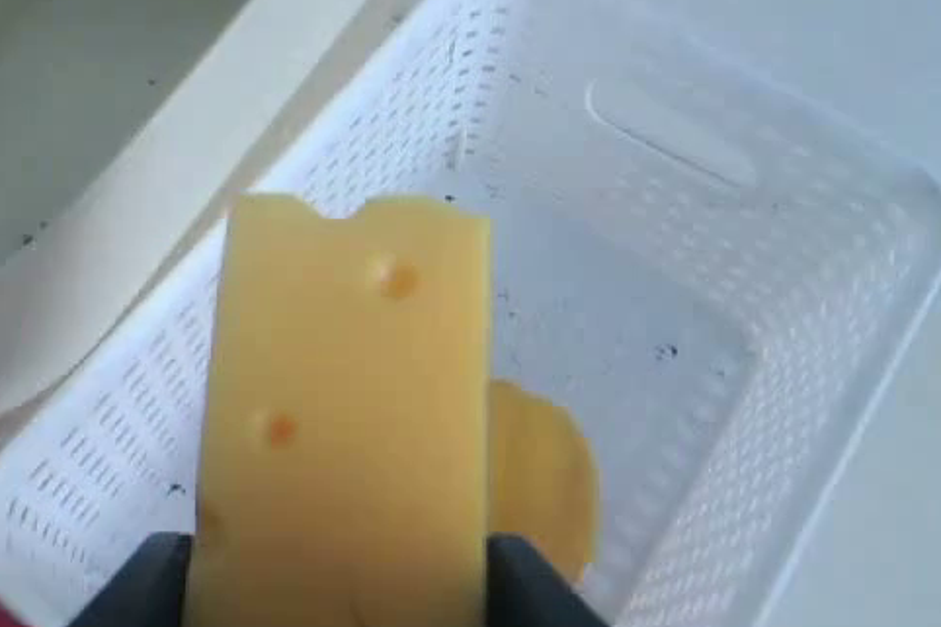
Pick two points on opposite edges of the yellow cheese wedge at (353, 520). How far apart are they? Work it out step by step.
Real span ≈ 3.0 cm
Endpoints: (199, 520), (486, 521)
Apparent span = √((486 − 199)² + (521 − 520)²) = 287 px
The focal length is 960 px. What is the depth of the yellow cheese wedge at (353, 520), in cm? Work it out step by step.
Depth = focal length × real span ÷ apparent span = 960 × 3.0 ÷ 287 = 10.0 cm
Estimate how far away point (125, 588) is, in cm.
9.9
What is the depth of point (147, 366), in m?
0.232
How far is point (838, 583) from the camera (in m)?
0.286
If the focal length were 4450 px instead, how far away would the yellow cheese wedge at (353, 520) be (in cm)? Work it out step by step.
Depth = focal length × real span ÷ apparent span = 4450 × 3.0 ÷ 287 = 46.5 cm
